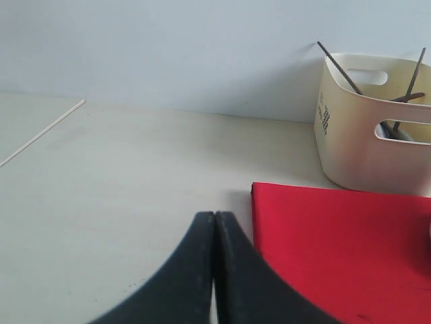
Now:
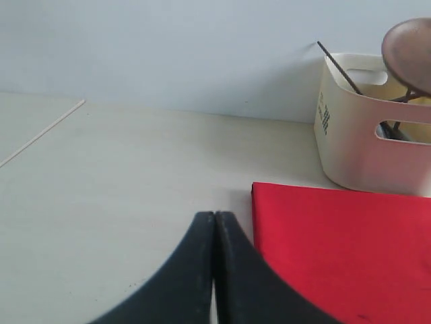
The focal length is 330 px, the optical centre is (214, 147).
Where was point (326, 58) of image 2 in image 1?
[326, 58]
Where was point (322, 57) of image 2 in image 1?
[322, 57]
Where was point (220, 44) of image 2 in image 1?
[220, 44]
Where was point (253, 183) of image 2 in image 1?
[253, 184]
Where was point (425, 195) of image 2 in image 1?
[424, 195]
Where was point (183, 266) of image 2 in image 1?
on the gripper
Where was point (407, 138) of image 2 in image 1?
[407, 138]
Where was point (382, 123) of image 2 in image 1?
[382, 123]
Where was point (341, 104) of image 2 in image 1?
[340, 104]
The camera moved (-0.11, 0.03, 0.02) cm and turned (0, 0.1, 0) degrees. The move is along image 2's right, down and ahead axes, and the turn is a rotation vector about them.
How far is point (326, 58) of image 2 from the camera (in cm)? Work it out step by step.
Same point in image 1: (326, 58)
Lens distortion: small
Corrected for the turn = (326, 58) rotated by (0, -0.1, 0) degrees = (325, 58)
Disparity in x = 325 - 326 = -1 px, too small to triangulate
Depth by eye ≈ 56.8 cm
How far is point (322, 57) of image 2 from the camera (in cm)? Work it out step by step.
Same point in image 1: (322, 57)
Lens distortion: small
Corrected for the turn = (322, 57) rotated by (0, -0.1, 0) degrees = (321, 57)
Disparity in x = 321 - 322 = -1 px, too small to triangulate
Depth by eye ≈ 59.9 cm
